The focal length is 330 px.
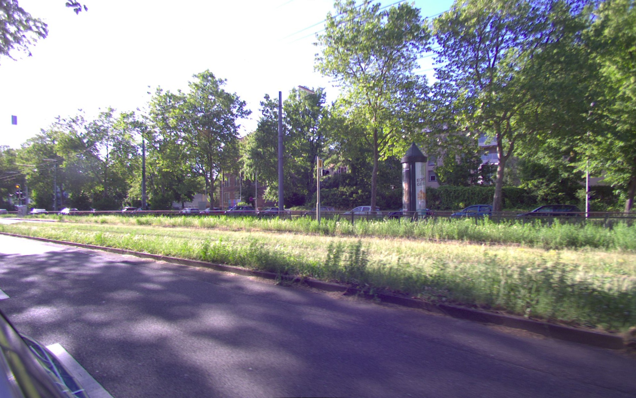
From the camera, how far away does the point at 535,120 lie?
66.4 feet

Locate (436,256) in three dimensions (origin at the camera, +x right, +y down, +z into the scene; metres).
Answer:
(2.84, 1.31, 7.60)

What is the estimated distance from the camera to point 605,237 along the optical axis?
8716 mm

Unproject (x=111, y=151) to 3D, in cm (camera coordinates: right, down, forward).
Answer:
(-3507, -790, 5754)

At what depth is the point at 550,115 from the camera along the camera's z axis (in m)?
19.8

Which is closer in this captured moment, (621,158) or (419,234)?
(419,234)

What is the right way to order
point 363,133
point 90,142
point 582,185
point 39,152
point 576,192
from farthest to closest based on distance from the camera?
point 39,152 > point 90,142 > point 576,192 > point 582,185 > point 363,133

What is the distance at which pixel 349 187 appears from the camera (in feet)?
144

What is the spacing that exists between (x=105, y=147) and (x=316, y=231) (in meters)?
56.4

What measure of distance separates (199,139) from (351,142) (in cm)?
1924

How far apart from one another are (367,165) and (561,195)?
21.5m

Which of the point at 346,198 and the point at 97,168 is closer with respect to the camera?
the point at 346,198

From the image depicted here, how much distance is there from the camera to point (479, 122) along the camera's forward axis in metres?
18.2

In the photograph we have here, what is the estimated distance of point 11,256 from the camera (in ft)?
32.7

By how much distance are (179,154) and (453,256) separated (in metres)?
36.1

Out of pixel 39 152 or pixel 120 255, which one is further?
pixel 39 152

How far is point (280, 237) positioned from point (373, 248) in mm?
4074

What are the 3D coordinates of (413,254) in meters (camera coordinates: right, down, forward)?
(2.45, 1.34, 8.02)

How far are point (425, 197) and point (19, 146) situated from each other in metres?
92.0

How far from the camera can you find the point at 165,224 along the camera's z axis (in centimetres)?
2136

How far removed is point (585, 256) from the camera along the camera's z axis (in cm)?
746

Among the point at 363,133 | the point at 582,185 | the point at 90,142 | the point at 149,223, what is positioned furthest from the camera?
the point at 90,142

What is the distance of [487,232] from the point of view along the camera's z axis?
10434mm
